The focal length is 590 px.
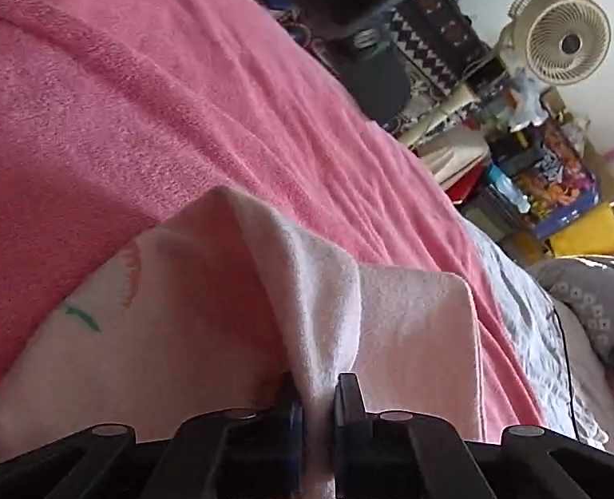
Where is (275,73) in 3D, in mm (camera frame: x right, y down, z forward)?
(-17, -96, 316)

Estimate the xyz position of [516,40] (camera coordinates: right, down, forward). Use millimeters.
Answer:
(519, -520, 1356)

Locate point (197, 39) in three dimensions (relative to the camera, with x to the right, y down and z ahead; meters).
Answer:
(-0.051, -0.097, 0.262)

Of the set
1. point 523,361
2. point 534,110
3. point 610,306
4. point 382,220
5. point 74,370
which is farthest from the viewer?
point 534,110

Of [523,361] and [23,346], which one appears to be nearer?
[23,346]

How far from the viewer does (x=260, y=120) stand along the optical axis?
27.9 cm

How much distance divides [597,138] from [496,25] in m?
1.00

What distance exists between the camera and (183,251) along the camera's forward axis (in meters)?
0.14

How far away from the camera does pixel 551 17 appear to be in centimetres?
127.0

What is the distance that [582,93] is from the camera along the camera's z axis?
2136 millimetres

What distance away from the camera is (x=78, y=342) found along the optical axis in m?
0.12

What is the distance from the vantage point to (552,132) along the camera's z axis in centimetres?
197.6

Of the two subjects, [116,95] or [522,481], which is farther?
[116,95]

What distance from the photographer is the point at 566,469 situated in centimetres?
7.7

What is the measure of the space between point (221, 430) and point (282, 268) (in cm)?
4.3

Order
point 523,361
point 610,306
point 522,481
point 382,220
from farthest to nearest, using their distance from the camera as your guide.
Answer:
point 610,306, point 523,361, point 382,220, point 522,481

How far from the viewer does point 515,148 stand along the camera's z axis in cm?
177.4

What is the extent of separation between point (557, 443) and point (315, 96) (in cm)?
30.0

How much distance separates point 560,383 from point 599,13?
107.4 cm

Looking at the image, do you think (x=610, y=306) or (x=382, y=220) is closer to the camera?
(x=382, y=220)

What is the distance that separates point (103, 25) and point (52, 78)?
0.04 metres

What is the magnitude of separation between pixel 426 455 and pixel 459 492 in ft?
0.04

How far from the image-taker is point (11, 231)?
0.13m
